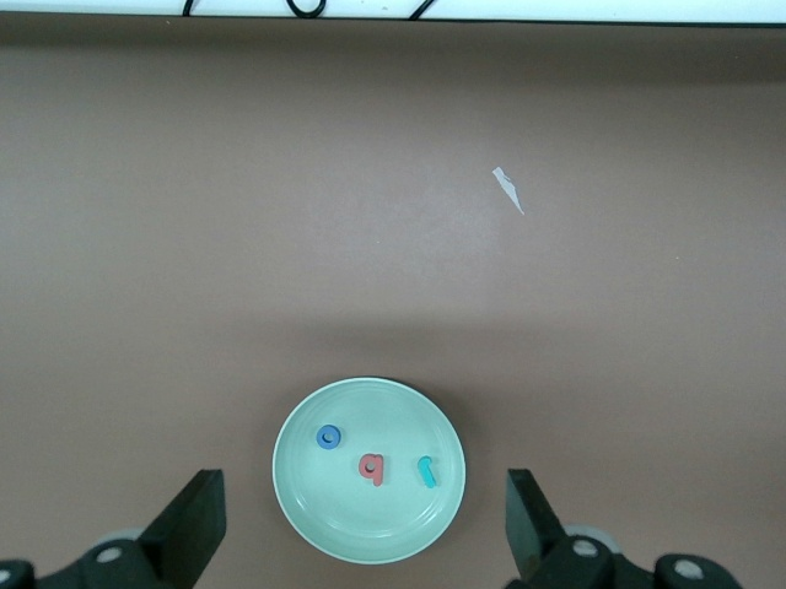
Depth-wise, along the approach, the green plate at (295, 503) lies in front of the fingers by 32.1 cm.
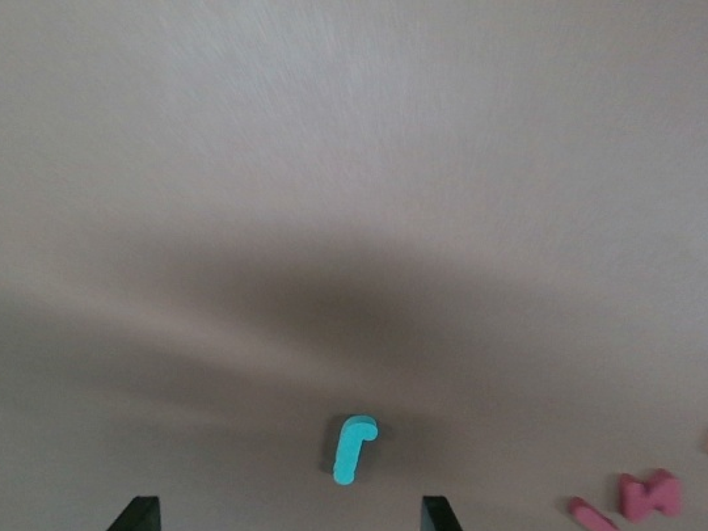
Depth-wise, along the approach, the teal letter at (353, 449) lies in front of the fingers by 6.3 cm.
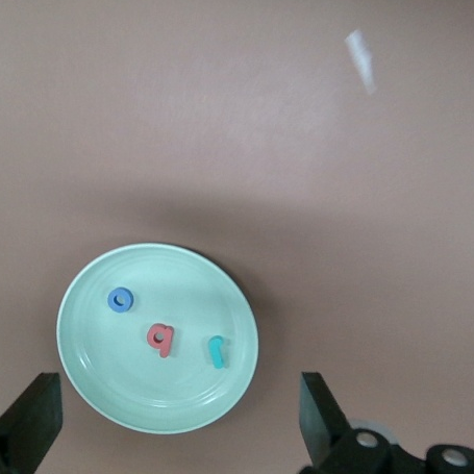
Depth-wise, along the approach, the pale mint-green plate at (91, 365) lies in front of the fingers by 24.6 cm.
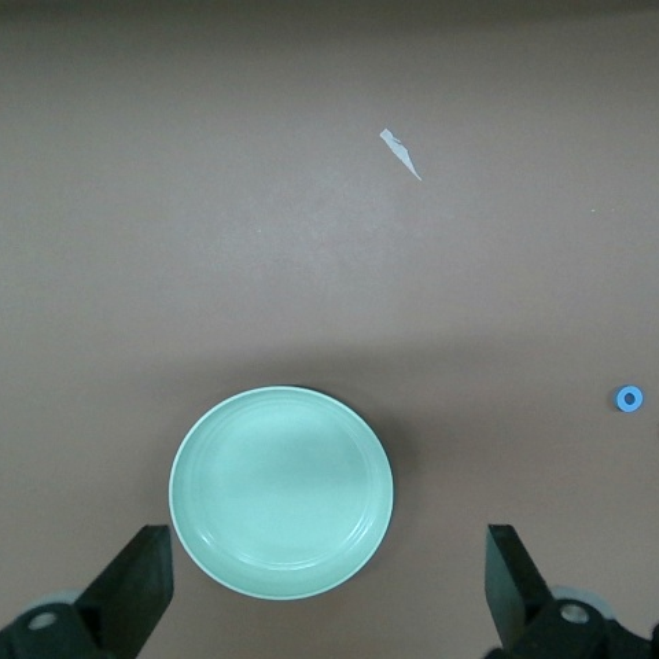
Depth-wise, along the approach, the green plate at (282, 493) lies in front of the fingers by 32.0 cm.
